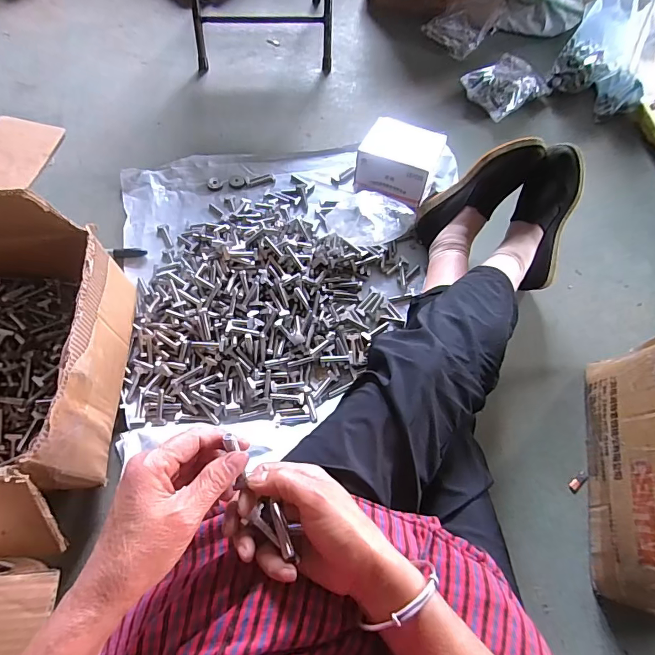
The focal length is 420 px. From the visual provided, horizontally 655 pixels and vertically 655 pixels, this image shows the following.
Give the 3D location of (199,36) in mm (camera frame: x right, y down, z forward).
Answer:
(-302, -689, 988)

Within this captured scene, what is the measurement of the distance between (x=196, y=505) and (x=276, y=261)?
0.525m

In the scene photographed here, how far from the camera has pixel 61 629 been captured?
235 mm

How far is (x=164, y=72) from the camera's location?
101.5 cm

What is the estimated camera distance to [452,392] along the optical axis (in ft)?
1.487

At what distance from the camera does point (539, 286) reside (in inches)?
29.70

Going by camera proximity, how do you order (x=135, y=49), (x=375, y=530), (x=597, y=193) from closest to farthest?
1. (x=375, y=530)
2. (x=597, y=193)
3. (x=135, y=49)

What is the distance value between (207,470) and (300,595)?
4.63 inches

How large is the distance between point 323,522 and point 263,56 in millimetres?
1139

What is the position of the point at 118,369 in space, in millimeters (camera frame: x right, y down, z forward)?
(-326, 65, 652)

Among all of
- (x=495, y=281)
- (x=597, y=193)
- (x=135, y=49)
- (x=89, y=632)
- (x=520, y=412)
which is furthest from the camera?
(x=135, y=49)

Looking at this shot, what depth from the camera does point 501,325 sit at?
57.6cm

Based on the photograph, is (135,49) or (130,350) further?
(135,49)

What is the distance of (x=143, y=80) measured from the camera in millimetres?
1006

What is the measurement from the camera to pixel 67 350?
50.7 centimetres

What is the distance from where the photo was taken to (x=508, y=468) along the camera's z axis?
2.189 feet

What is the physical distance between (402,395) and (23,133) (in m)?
1.003

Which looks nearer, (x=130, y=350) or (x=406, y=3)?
(x=130, y=350)

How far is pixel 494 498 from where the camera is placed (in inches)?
25.76

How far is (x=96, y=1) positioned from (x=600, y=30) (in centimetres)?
129.6

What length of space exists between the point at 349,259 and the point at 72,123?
2.362 feet

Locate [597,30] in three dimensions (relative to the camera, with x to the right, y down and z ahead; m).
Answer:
(0.620, -0.680, 0.958)

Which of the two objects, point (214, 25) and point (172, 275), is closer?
point (172, 275)
